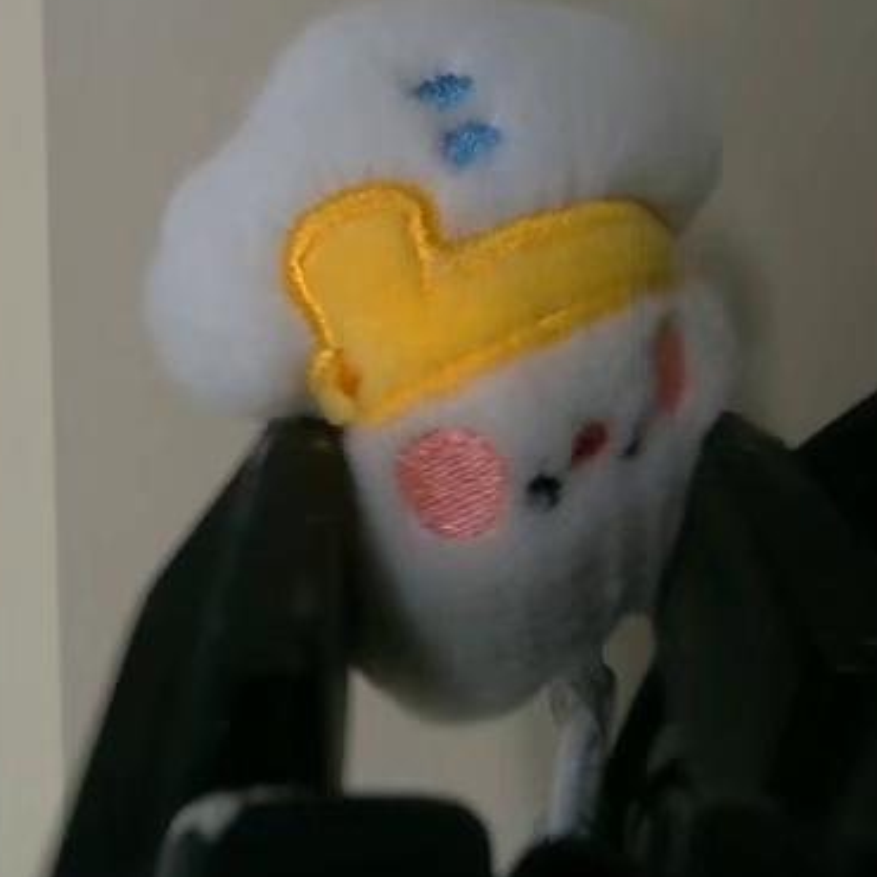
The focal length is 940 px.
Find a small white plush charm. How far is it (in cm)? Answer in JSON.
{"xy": [458, 344], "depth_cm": 7.3}
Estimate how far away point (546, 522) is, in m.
0.07
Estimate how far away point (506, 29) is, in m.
0.08
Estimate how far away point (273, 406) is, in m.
0.09
